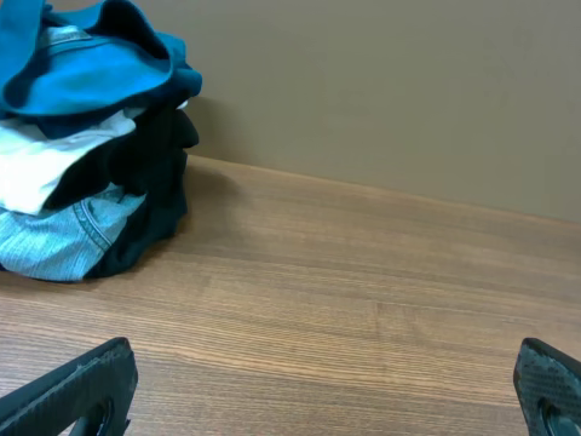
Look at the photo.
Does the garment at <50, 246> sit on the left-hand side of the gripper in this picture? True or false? true
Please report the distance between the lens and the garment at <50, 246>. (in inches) ~12.4 inches
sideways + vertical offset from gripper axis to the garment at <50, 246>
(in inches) 8.9 inches to the left / 3.4 inches down
